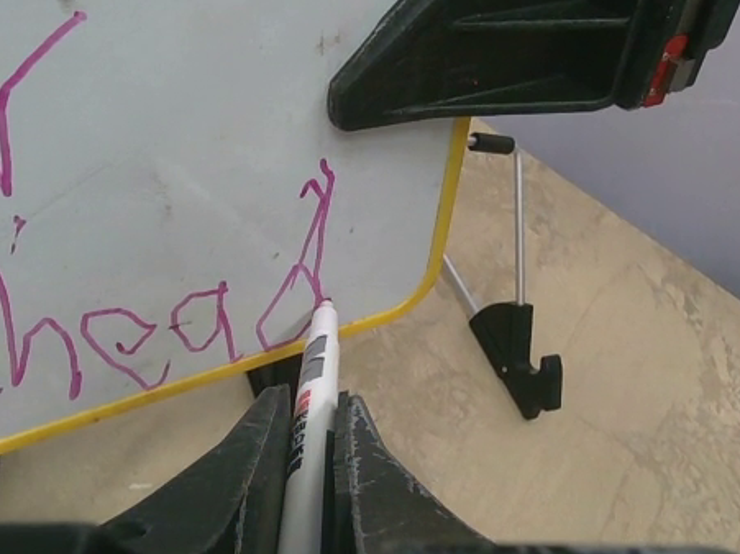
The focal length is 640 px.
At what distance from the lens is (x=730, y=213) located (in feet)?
1.81

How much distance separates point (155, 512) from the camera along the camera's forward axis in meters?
0.07

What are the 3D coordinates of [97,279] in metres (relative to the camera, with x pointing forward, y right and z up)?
(0.163, -0.071, -0.001)

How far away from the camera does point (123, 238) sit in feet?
0.53

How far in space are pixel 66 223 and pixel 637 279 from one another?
44.9cm

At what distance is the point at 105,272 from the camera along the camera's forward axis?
0.16 m

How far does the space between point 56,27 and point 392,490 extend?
11.0cm

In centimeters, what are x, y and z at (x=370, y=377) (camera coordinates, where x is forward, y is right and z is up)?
(35.1, 0.0, -5.6)

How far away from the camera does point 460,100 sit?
18.0 centimetres

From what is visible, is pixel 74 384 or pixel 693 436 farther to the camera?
pixel 693 436

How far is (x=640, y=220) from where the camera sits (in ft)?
1.94

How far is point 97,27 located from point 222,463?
0.307 feet

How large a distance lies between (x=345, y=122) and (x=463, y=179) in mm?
341

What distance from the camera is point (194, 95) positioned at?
15.0cm

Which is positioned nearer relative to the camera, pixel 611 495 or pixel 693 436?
pixel 611 495

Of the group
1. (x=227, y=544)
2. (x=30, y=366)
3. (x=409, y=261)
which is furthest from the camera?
(x=409, y=261)

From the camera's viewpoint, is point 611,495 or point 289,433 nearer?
point 289,433

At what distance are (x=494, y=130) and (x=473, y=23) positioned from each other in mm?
418

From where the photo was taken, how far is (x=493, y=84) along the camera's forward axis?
0.18 meters

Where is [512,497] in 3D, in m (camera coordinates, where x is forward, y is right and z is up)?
(0.336, 0.075, -0.117)

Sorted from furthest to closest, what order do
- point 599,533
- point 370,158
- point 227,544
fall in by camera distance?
point 599,533 > point 370,158 > point 227,544

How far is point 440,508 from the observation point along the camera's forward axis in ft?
0.28
